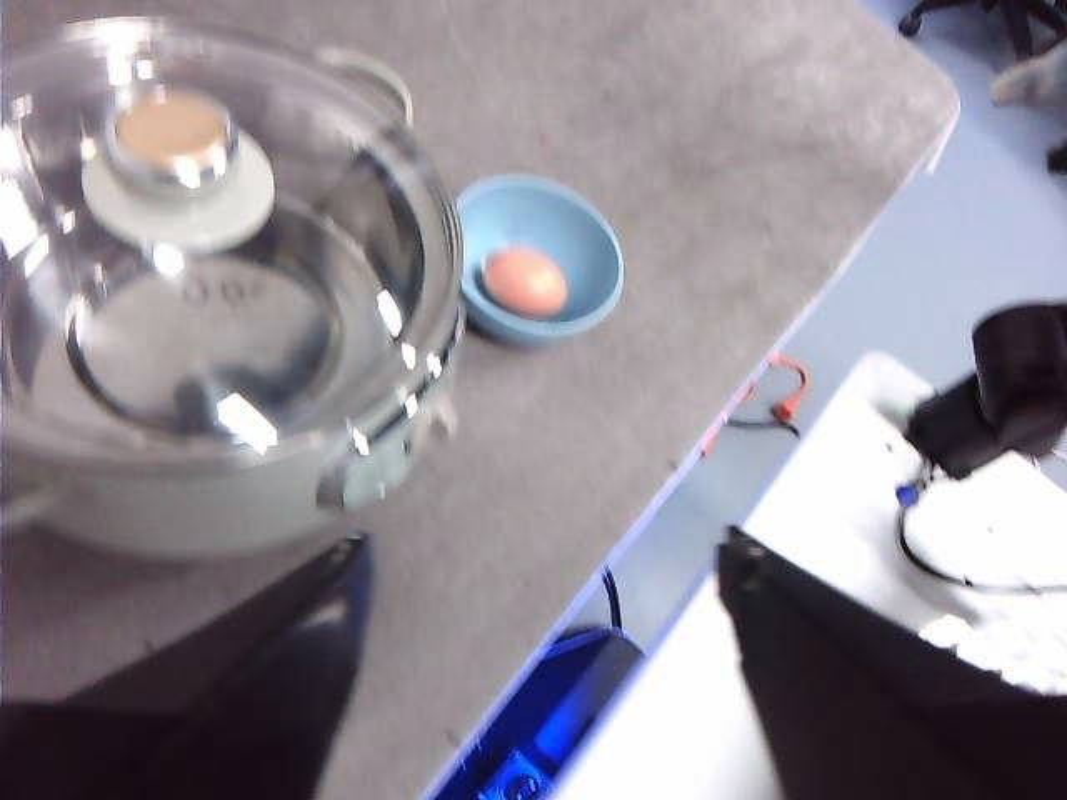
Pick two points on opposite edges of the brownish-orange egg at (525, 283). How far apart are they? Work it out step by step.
True size: about 5.5 cm
Edges: (484, 283), (566, 283)
Size in pixels = 566 - 484 = 82 px
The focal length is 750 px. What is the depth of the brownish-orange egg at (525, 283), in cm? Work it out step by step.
Distance = focal length * true size / size in pixels = 750 * 5.5 / 82 = 50.3 cm
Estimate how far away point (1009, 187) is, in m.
1.94
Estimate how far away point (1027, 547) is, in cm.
54.9
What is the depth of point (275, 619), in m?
0.10
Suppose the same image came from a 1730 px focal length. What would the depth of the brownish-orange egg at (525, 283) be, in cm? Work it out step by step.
Distance = focal length * true size / size in pixels = 1730 * 5.5 / 82 = 116.0 cm
